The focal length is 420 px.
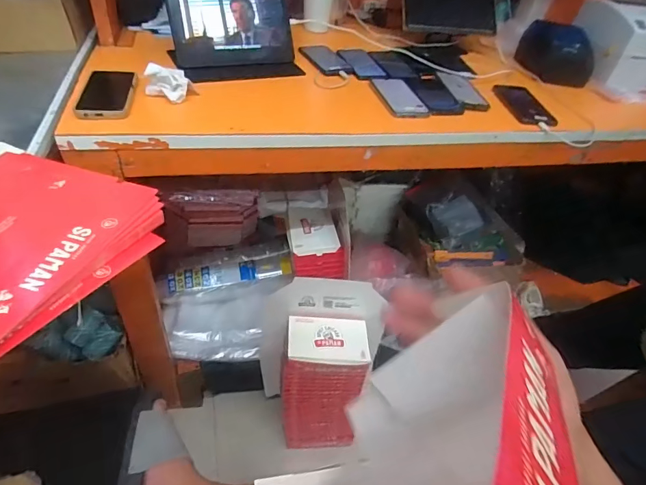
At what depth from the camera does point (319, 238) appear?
95.6cm

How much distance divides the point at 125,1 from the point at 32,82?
1.714 feet

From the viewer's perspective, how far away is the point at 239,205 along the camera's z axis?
1.250m

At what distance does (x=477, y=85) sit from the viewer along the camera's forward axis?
3.058 feet

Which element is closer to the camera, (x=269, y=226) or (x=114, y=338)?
(x=114, y=338)

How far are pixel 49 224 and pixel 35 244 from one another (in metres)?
0.035

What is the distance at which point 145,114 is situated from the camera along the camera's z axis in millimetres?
691

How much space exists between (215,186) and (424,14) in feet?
2.942

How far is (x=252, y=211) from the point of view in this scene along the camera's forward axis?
4.425 ft

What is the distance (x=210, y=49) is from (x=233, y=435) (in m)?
0.940

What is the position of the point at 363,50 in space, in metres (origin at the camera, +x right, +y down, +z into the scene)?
(0.100, -0.480, 1.041)

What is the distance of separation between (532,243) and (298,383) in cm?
124.2

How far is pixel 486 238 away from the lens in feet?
3.951

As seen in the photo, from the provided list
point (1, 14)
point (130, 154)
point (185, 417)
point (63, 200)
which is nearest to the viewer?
point (63, 200)

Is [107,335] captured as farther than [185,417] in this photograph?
No

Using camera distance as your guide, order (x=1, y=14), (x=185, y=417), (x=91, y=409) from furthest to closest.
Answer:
(x=185, y=417) → (x=91, y=409) → (x=1, y=14)

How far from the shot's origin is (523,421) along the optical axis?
15.3 cm

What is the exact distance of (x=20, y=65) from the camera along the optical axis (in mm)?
788

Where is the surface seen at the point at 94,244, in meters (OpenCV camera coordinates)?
(-0.241, 0.002, 0.440)

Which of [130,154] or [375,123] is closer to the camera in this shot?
[130,154]

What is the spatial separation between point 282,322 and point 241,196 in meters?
0.465

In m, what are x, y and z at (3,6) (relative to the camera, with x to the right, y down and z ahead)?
(-0.599, -0.441, 0.779)

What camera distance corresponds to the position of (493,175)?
148.7cm
